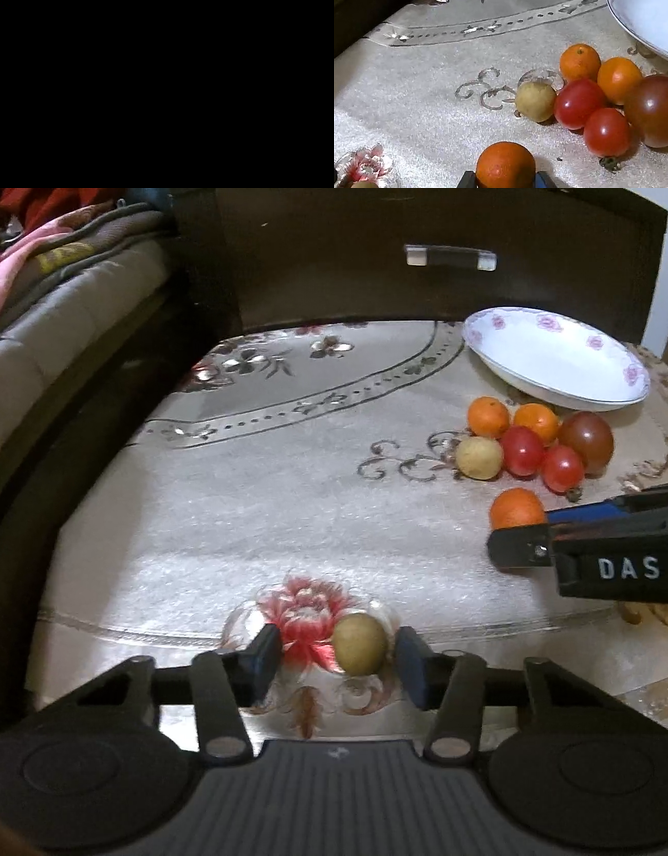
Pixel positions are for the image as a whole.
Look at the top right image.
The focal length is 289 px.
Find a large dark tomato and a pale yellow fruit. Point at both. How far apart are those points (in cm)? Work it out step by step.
Large dark tomato: at (658, 110), depth ≈ 14.2 cm
Pale yellow fruit: at (535, 101), depth ≈ 18.8 cm
Difference across the image ≈ 6.4 cm
Depth difference = 18.8 − 14.2 = 4.6 cm
Total distance = √(difference across the image² + depth difference²) = √(6.4² + 4.6²) = 7.9 cm
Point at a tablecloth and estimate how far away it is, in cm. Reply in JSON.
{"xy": [413, 99], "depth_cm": 24.7}
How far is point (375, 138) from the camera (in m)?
0.226
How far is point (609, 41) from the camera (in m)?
0.234
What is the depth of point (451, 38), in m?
0.293
